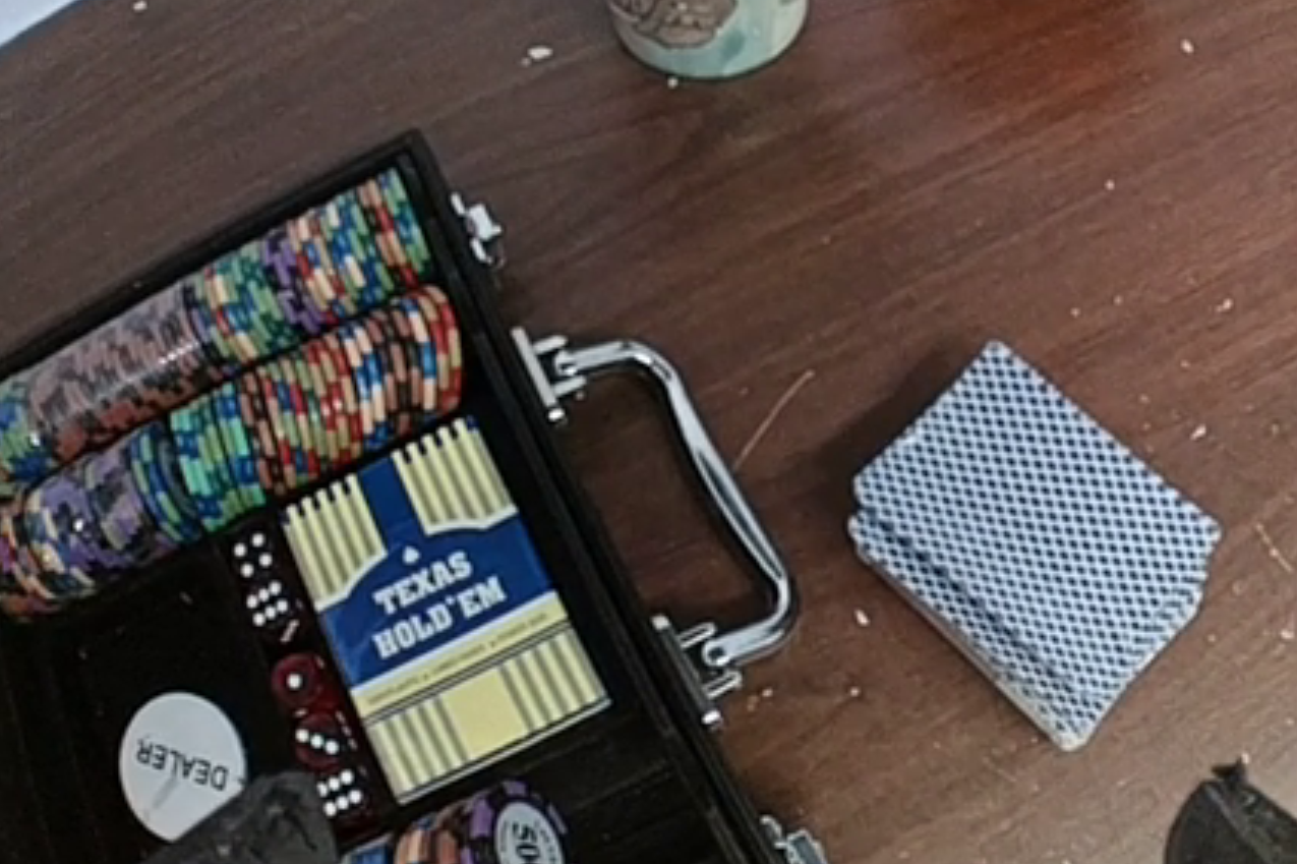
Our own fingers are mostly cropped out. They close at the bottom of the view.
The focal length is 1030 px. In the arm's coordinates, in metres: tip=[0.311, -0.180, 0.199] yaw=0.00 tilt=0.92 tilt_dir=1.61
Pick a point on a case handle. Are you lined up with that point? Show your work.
Case handle: at (566, 367)
Spot straight below the gripper: (787, 834)
Error right in the image ~ -0.063 m
Error up in the image ~ 0.128 m
Image right, in the arm's axes = (cos(yaw), sin(yaw)) = (cos(0.00), sin(0.00)) = (1.000, 0.000)
Image up, in the arm's axes = (-sin(yaw), cos(yaw)) = (0.000, 1.000)
Move = error right * image right + error up * image up = -0.063 * (1.000, 0.000) + 0.128 * (0.000, 1.000) = (-0.063, 0.128) m
Target = tip + move = (0.311, -0.180) + (-0.063, 0.128) = (0.248, -0.052) m
Distance to move = sqrt((-0.063)**2 + 0.128**2) = 0.143 m
Lined up (within 0.02 m)? 0.143 >= 0.02, so no
